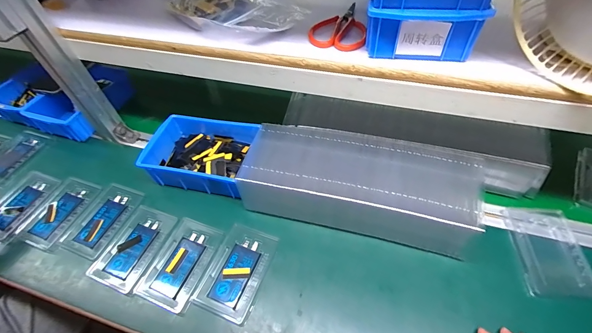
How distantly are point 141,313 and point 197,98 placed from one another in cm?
62.3

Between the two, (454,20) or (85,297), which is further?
(85,297)

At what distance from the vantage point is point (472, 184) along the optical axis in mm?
421

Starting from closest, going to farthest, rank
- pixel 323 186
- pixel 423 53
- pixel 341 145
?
1. pixel 423 53
2. pixel 323 186
3. pixel 341 145

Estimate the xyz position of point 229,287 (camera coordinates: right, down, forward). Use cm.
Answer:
(-9.6, 17.4, 43.4)

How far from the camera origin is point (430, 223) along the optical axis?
1.443 feet

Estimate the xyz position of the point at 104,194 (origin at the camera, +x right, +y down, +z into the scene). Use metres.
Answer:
(-0.346, 0.051, 0.547)

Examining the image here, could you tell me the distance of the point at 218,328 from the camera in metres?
0.407

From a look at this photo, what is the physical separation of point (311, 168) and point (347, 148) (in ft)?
0.232

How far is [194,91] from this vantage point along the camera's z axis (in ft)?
2.867

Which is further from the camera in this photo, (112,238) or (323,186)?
(112,238)

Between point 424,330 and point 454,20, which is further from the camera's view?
point 424,330

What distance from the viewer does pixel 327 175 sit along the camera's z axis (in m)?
0.443

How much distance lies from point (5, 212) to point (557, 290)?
34.20 inches

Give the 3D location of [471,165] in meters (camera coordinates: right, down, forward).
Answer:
(0.259, -0.001, 0.444)

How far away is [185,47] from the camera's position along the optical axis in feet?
1.451

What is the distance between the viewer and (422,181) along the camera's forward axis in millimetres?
426

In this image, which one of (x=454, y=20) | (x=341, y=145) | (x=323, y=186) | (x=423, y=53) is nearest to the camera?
(x=454, y=20)

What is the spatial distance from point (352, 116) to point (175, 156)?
333 mm

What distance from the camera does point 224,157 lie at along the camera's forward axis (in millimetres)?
551

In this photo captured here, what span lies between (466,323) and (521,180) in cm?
23.5

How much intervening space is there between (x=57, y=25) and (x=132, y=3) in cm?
13.3

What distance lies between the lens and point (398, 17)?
33.8 cm
